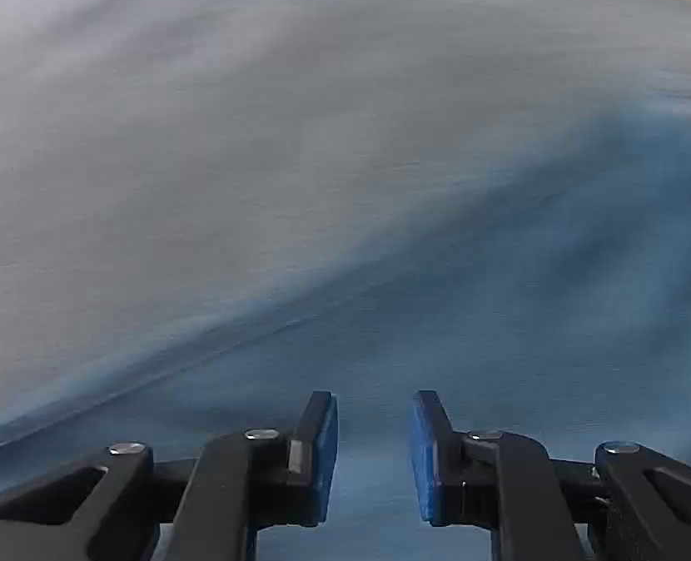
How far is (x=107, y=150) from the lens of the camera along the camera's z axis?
0.281 metres

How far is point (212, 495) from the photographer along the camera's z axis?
78 millimetres

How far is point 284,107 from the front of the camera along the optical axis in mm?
276

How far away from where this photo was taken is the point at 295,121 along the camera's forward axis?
0.270 m

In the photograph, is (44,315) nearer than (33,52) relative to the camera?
Yes

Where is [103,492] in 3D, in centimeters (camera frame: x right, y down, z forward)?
(-3.3, 2.9, 7.7)

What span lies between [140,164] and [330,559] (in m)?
0.191

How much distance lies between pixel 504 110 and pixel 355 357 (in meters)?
0.130

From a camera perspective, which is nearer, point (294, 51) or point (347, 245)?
point (347, 245)

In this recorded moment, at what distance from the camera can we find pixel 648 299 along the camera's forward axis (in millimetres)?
203

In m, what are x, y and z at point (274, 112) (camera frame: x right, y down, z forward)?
(-0.033, -0.076, 0.275)

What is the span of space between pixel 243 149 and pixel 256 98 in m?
0.033

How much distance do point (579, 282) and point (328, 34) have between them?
0.596 ft

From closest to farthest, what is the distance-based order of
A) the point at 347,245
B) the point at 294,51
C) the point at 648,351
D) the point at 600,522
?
1. the point at 600,522
2. the point at 648,351
3. the point at 347,245
4. the point at 294,51

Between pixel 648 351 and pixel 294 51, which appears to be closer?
pixel 648 351

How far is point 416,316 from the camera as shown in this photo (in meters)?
0.213

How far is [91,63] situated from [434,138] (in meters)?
0.207

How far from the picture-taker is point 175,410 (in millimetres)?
205

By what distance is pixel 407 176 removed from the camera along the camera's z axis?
245mm

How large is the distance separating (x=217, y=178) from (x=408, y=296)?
100 mm

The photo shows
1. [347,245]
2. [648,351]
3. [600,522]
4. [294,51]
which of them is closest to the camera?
[600,522]

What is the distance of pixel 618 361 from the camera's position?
19.4 cm

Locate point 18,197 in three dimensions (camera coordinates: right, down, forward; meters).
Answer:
(-0.162, -0.040, 0.275)
